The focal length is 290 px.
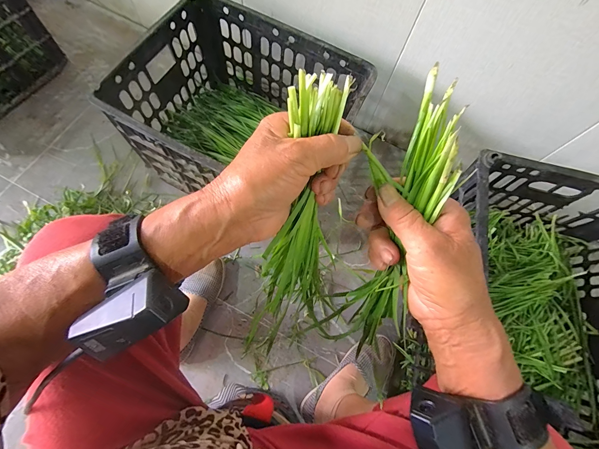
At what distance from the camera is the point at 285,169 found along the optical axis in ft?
0.607

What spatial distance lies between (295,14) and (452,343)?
71.6 centimetres

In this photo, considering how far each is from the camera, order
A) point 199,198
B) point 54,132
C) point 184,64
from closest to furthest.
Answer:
point 199,198 → point 184,64 → point 54,132

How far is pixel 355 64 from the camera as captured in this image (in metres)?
0.603

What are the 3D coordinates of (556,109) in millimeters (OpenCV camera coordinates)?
(506, -227, 574)

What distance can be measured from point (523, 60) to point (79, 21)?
1.153 metres

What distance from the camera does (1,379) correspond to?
0.641 feet

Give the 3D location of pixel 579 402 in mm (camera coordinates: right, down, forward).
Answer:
(505, 321, 525)

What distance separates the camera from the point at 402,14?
1.827 ft

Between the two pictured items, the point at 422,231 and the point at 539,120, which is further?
the point at 539,120

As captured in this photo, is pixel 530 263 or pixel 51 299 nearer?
pixel 51 299

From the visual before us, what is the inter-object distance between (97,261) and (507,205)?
0.729m

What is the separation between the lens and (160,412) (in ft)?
1.050

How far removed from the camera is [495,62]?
546mm

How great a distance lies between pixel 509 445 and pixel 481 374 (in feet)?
0.153

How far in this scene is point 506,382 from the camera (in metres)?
0.196

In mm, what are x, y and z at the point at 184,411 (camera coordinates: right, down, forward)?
(-134, 217, 338)

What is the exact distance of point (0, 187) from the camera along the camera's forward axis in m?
0.702

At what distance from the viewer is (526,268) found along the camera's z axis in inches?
22.70

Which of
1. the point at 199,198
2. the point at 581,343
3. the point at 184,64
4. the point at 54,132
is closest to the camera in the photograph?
the point at 199,198

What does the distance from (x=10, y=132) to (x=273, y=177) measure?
940mm

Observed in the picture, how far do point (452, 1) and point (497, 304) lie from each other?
1.829 feet
